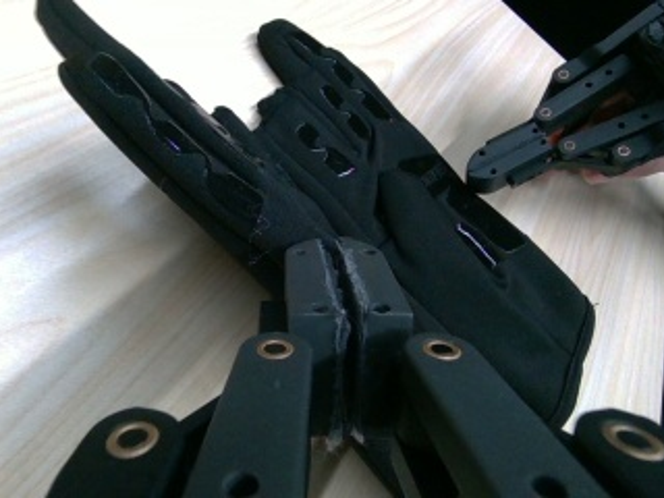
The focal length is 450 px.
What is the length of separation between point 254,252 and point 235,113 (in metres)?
0.104

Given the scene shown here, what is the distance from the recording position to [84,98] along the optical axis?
0.104m

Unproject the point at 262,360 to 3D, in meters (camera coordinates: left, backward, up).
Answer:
(0.011, -0.068, -0.017)

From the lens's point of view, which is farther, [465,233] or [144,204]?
[465,233]

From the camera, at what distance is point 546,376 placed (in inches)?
8.35

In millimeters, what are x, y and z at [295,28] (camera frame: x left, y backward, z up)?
(20, -238, 118)

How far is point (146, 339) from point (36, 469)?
45 millimetres

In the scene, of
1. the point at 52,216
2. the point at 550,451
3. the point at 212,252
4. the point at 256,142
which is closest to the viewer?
the point at 550,451

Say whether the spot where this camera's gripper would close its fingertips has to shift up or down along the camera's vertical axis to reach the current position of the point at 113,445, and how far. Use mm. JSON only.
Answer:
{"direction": "down", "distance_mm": 16}

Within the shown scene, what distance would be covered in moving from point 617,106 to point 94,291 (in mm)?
261

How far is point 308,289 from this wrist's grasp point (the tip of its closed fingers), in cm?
2.6

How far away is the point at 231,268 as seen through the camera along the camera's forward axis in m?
0.167

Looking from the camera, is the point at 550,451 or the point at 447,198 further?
the point at 447,198

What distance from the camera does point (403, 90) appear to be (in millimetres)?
281

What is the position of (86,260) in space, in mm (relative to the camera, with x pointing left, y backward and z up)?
(81, -141, -4)

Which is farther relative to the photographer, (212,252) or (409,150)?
(409,150)

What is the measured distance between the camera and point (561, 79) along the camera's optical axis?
236 mm

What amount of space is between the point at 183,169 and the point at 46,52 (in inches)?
4.33

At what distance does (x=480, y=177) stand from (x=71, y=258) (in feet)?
0.616

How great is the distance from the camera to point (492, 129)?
310 millimetres

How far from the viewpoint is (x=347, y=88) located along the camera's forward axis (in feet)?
0.767

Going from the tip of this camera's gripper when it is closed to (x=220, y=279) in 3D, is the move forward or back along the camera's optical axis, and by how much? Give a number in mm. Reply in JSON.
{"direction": "forward", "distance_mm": 49}

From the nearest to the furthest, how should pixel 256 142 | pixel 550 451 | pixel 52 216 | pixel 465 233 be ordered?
pixel 550 451 → pixel 52 216 → pixel 256 142 → pixel 465 233

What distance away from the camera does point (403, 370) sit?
2.92 inches

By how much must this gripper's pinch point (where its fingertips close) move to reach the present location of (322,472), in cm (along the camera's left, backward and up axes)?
(0.2, -3.6, -6.7)

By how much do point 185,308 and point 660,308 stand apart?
0.302 meters

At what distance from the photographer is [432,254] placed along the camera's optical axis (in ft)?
0.682
